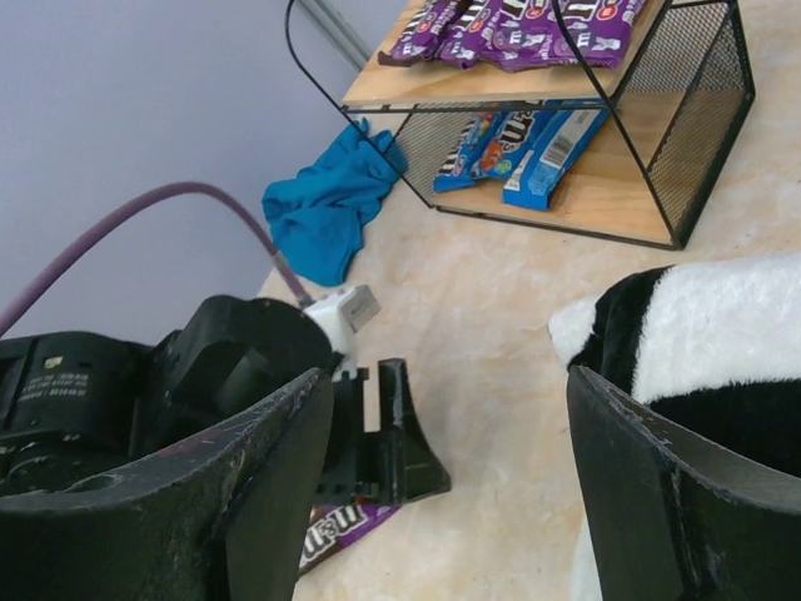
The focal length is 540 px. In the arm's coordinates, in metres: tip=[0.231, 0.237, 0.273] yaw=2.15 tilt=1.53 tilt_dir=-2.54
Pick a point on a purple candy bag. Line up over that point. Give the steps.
Purple candy bag: at (421, 38)
Where the gripper would land: (690, 558)
Gap right in the picture ≈ -0.066 m
Gap up in the picture ≈ 0.347 m
Picture right, in the arm's axes = (cos(yaw), sin(yaw)) = (cos(2.15), sin(2.15)) = (-0.547, 0.837)
Picture up, in the arm's axes = (-sin(yaw), cos(yaw)) = (-0.837, -0.547)
Move = gap right × picture right + gap up × picture up = -0.066 × (-0.547, 0.837) + 0.347 × (-0.837, -0.547) = (-0.254, -0.245) m
Target = tip + move = (0.231, 0.237) + (-0.254, -0.245) = (-0.023, -0.008) m
Length of the move = √((-0.254)² + (-0.245)²) = 0.353 m
Lined up before the move (within 0.02 m)? 0.353 ≥ 0.02, so no
